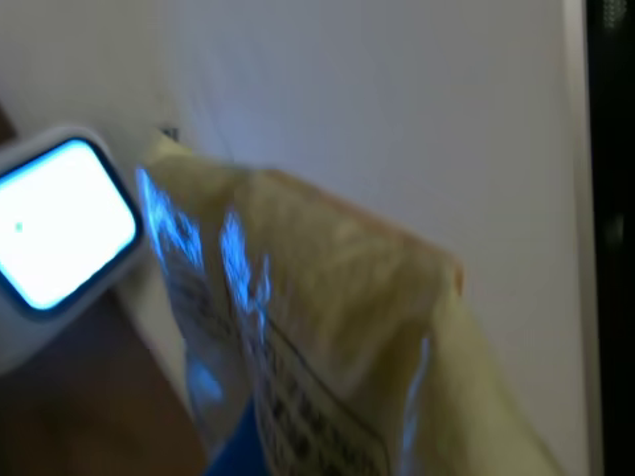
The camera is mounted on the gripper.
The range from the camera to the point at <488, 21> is 10.1 in.
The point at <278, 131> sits 11.4 in from the camera.
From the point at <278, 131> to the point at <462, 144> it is 4.8 in.
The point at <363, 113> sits 11.0 in from the camera.
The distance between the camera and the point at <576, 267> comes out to 12.6 in.
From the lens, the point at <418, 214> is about 12.1 in away.
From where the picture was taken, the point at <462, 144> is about 11.2 in away.
